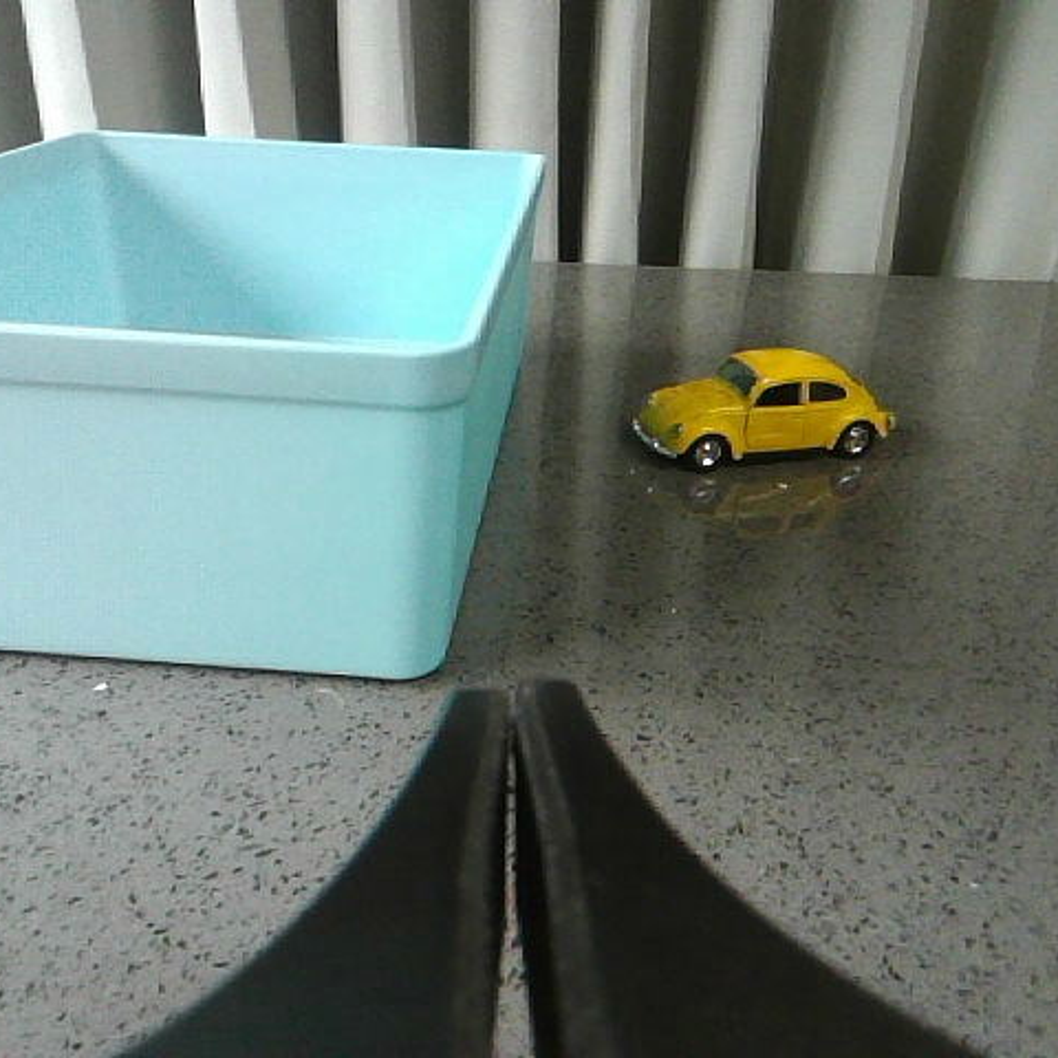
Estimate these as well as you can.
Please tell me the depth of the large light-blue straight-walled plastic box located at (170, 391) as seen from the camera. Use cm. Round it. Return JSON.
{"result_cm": 26}
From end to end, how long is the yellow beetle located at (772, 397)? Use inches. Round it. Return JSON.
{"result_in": 4}
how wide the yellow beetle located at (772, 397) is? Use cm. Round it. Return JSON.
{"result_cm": 4}
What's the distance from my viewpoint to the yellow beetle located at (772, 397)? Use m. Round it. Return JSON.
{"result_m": 0.45}
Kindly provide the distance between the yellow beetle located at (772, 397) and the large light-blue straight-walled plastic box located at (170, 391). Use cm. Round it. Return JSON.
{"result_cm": 26}
